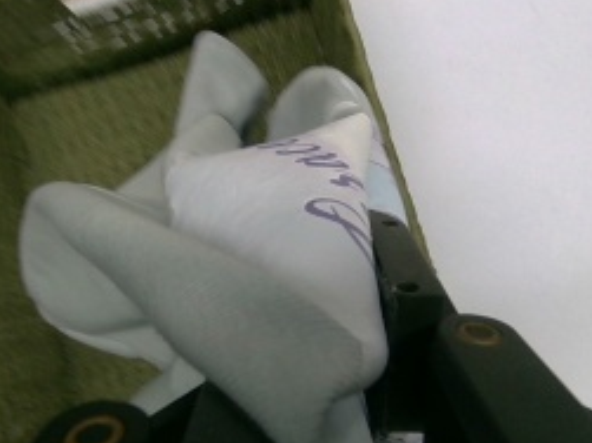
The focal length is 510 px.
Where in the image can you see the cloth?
(258, 269)

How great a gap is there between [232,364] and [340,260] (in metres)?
0.027

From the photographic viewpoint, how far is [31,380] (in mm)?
319

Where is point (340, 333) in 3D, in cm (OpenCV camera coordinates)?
(0.6, 1.6, 7.2)

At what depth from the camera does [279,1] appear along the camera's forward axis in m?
0.381

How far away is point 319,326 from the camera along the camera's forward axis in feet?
0.235

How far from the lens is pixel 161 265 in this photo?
0.081 metres

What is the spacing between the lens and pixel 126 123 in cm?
39.0

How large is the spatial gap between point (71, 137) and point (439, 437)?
1.262 feet

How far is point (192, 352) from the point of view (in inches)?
2.86

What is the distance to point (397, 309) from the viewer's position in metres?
0.079

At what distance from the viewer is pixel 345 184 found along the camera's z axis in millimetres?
101

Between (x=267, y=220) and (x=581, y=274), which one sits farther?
(x=581, y=274)

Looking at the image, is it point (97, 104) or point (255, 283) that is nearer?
point (255, 283)

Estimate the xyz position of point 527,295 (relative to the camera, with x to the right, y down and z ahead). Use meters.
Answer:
(0.167, 0.054, 0.373)

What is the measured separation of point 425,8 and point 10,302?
0.363 meters

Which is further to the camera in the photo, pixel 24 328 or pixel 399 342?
pixel 24 328
